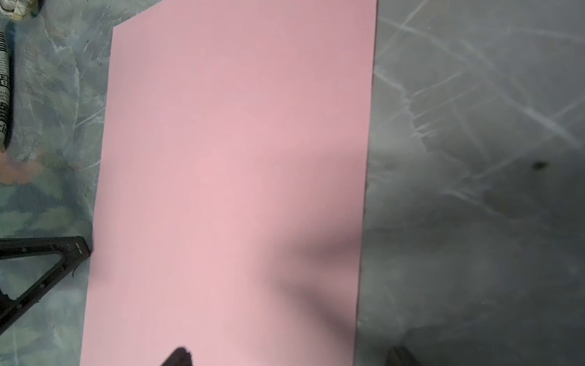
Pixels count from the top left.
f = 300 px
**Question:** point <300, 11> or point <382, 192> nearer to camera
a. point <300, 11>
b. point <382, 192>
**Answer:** b

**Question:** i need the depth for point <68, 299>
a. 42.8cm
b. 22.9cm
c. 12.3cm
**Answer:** b

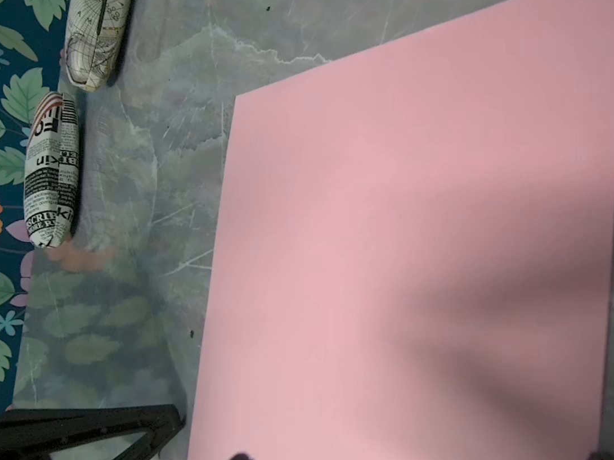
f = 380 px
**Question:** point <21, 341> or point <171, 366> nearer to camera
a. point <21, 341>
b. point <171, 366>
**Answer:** b

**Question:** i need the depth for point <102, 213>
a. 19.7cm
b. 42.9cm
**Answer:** b

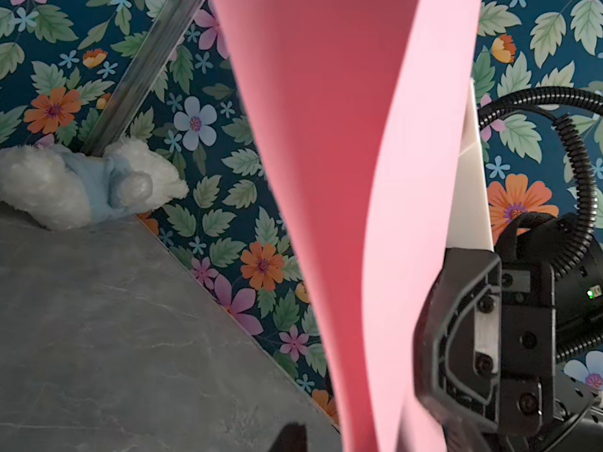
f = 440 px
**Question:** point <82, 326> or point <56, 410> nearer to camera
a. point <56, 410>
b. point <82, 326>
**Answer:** a

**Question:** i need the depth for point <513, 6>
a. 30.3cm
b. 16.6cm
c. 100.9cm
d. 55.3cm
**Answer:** d

